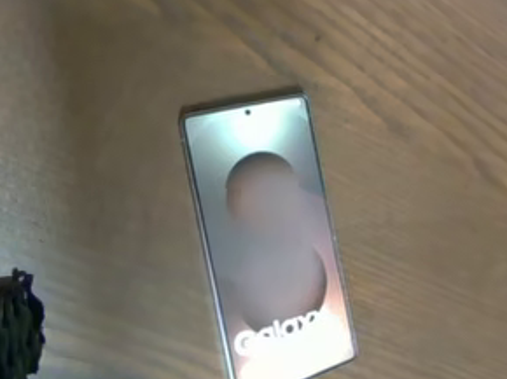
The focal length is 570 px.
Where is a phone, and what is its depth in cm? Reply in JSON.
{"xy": [271, 254], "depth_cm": 32.3}
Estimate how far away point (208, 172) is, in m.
0.311
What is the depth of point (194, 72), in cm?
32.4
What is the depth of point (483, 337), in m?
0.399
